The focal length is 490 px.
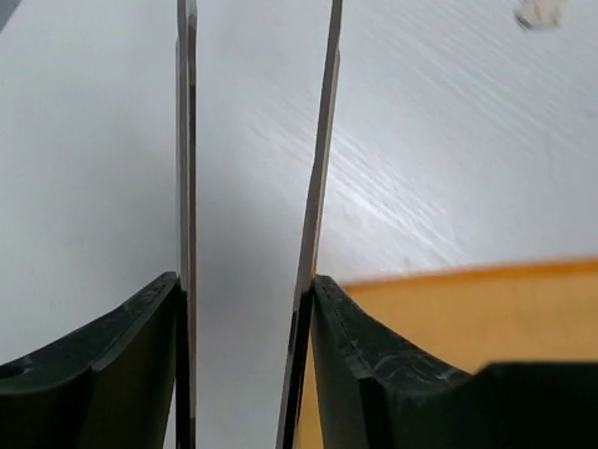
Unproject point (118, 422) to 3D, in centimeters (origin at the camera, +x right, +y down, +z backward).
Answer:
(-3.3, 3.6, -8.6)

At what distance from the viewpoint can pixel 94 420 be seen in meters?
0.074

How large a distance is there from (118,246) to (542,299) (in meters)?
0.268

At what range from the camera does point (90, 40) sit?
0.981ft

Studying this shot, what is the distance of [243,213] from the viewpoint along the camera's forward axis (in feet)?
1.003

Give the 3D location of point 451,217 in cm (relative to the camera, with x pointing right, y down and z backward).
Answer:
(9.4, -0.4, -31.0)

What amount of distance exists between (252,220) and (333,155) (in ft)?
0.211

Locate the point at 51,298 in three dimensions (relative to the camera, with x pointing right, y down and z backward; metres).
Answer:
(-0.160, 0.048, -0.305)

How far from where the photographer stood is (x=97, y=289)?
30.6 cm

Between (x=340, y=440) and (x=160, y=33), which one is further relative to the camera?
(x=160, y=33)

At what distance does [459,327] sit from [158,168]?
21.3 cm

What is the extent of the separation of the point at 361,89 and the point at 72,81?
0.182 meters

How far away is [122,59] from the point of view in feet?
0.984

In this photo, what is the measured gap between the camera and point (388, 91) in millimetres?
305

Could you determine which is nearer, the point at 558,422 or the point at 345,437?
the point at 558,422

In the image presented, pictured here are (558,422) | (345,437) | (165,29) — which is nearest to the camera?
(558,422)

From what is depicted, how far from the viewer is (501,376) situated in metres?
0.037

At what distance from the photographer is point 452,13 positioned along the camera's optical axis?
12.00 inches

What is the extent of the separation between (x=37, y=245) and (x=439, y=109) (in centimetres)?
26.8

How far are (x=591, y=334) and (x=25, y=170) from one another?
0.372 meters

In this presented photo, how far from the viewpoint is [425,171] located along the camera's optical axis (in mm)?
308

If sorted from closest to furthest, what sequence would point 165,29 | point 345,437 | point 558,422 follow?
1. point 558,422
2. point 345,437
3. point 165,29
